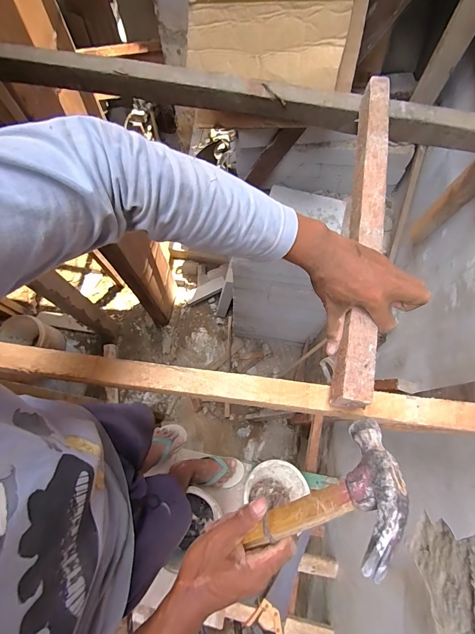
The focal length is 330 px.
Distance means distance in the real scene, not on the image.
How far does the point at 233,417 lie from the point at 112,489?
204.9 cm

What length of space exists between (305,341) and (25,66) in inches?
82.59

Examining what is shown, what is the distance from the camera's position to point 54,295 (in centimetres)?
188.9

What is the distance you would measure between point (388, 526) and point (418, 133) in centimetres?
68.8

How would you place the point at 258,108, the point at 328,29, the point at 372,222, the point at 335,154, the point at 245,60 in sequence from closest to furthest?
the point at 372,222, the point at 258,108, the point at 328,29, the point at 245,60, the point at 335,154

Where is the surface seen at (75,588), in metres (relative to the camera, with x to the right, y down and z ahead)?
(-0.140, 0.233, 0.280)

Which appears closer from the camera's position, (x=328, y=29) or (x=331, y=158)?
(x=328, y=29)

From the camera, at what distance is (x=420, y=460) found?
2.614 feet

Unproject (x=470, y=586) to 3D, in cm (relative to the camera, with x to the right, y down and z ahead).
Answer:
(43.0, 49.6, 60.0)

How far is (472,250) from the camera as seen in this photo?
731 mm

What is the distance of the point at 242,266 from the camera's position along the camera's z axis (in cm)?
151.4

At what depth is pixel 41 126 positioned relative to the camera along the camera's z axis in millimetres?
239

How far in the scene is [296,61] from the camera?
787 mm

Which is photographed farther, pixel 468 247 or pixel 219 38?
pixel 219 38

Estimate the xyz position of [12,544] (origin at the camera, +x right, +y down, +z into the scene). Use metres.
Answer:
(-0.145, 0.146, 0.210)

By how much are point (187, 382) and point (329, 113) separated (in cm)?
57.7

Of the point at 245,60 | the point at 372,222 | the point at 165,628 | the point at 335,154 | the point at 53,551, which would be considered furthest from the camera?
the point at 335,154

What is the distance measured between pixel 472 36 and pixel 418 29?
555mm

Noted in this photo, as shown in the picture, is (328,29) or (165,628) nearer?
(165,628)

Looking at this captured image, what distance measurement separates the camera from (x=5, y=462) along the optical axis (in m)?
0.232

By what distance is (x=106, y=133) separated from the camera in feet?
0.859

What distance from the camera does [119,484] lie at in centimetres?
50.0

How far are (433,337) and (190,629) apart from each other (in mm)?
761
